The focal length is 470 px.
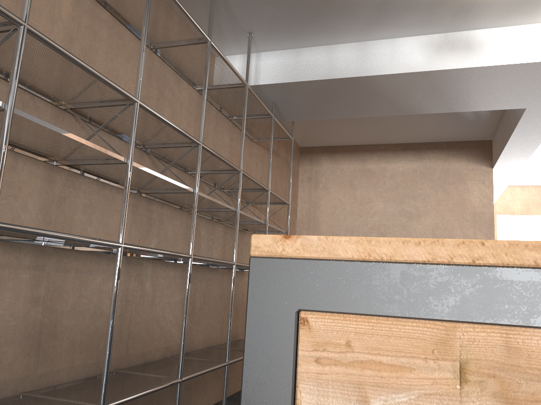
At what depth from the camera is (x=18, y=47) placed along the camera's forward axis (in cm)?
130

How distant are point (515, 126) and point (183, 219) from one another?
9.07 feet

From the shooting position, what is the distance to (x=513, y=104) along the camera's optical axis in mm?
3339

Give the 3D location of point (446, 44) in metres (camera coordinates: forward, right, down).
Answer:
(2.91, 1.09, -0.98)

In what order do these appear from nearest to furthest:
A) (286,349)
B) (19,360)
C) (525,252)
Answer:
(525,252) < (286,349) < (19,360)

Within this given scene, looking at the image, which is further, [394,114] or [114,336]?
[394,114]

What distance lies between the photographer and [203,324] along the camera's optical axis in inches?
127

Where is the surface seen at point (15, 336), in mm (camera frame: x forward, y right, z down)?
(1740, -949, 503)

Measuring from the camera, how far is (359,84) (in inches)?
125

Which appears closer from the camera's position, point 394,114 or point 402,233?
point 394,114

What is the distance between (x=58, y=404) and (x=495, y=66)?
284 centimetres

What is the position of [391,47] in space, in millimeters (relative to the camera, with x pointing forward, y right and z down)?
(3019, 778, -996)

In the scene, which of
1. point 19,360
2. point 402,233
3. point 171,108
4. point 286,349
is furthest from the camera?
point 402,233

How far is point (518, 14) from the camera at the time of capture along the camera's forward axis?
2.69 metres

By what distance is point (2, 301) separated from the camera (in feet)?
5.54

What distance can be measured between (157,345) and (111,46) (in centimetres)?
164

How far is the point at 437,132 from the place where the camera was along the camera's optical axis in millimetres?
4967

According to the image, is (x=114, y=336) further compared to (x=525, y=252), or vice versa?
(x=114, y=336)

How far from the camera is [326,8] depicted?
8.99ft

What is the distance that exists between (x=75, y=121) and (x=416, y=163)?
411 cm

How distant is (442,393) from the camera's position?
0.42 m

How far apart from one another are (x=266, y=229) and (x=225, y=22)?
1.41 metres

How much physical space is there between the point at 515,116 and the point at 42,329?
145 inches
